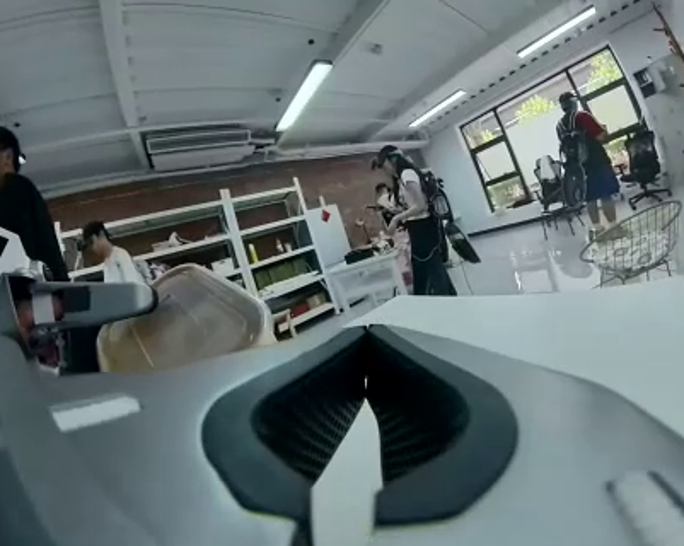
The spot at pixel (483, 200) sits 4.69 metres from the camera.
The spot at pixel (297, 9) sits 1.45 metres from the camera.
The spot at pixel (364, 282) sits 2.24 metres from the camera.
The spot at pixel (331, 12) sits 1.56 metres from the camera.
